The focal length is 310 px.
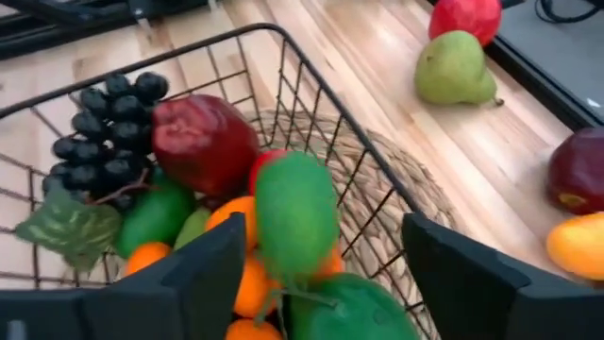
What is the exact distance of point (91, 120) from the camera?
20.5 cm

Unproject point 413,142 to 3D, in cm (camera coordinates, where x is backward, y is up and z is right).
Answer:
(-34.6, 3.3, 12.8)

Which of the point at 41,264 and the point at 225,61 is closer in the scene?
the point at 41,264

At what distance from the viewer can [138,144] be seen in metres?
0.210

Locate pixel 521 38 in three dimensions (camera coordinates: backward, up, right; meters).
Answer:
(-1.632, 0.711, 1.184)

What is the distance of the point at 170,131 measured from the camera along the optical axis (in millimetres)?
199

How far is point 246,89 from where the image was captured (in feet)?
1.274

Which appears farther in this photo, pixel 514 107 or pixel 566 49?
pixel 566 49

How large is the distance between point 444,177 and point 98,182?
1.014 ft

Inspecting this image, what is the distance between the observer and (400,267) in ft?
0.874

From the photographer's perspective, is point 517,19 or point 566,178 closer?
point 566,178

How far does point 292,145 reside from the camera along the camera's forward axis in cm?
32.9

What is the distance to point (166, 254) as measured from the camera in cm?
20.5

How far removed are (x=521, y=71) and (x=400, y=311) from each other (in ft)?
1.205

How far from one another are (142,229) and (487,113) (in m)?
0.382

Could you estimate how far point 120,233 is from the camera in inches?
8.49

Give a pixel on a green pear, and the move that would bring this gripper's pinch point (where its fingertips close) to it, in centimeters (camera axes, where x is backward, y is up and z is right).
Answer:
[294,212], offset (-4.1, -0.2, -1.3)

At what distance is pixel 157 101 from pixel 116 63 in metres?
0.260
